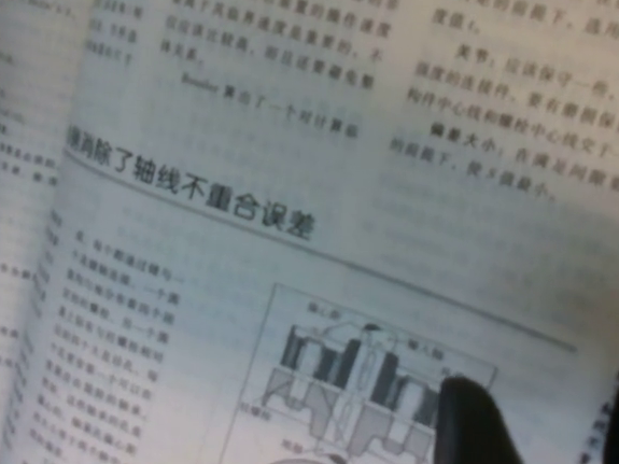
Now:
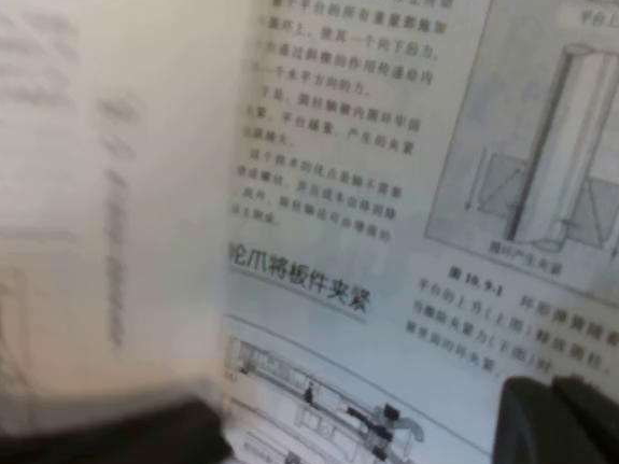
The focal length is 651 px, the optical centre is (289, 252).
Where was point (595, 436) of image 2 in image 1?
on the gripper
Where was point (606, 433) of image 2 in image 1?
on the gripper
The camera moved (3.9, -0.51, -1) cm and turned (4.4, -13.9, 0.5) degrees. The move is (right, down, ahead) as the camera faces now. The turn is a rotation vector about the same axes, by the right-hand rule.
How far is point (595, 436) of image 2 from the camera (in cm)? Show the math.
In image 1: it moves with the camera, so can't triangulate
Estimated depth ~ 9.8 cm
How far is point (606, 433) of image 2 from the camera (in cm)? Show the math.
In image 1: it moves with the camera, so can't triangulate
Estimated depth ~ 9.6 cm
